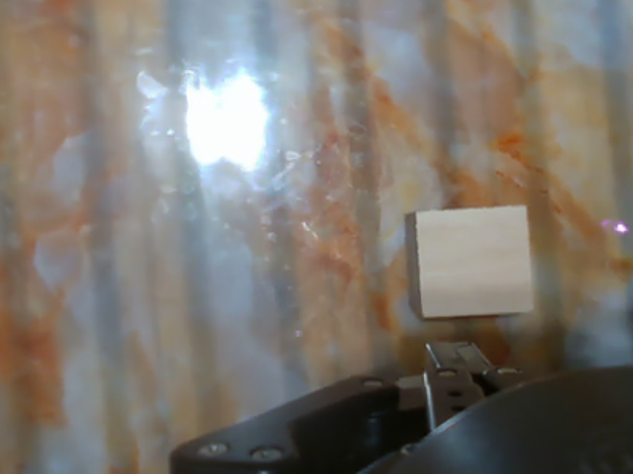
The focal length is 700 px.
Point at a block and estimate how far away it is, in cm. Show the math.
Location: (468, 242)
Edge pixels: (466, 210), (472, 316)
Apparent size = √((472 − 466)² + (316 − 210)²) = 106 px
Actual size ≈ 4.8 cm
Depth = focal length × actual size ÷ apparent size = 700 × 4.8 ÷ 106 = 31.7 cm
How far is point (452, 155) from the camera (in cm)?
36.8
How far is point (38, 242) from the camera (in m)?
0.36
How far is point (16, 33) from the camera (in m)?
0.36
